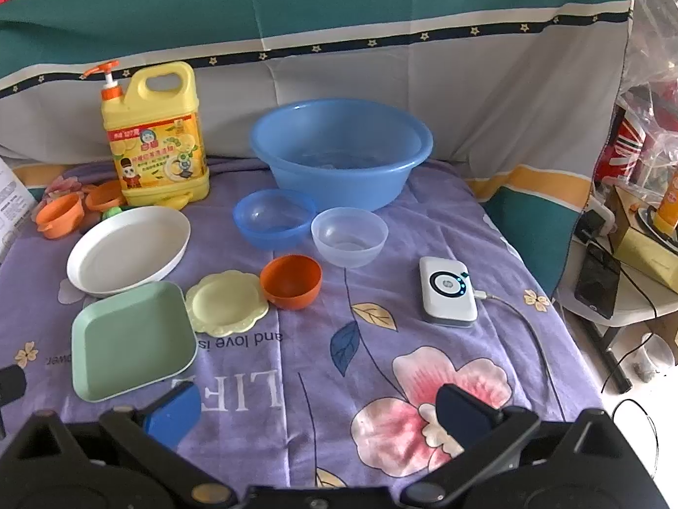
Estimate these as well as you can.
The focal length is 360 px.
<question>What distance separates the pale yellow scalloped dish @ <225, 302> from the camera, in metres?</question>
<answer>0.398 m</answer>
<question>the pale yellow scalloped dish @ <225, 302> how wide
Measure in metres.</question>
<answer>0.086 m</answer>
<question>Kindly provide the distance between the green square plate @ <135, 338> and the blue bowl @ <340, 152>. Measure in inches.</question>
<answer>18.7 in</answer>
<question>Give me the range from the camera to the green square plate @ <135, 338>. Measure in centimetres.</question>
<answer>36.3 cm</answer>
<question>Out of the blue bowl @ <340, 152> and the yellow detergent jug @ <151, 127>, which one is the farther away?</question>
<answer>the blue bowl</answer>
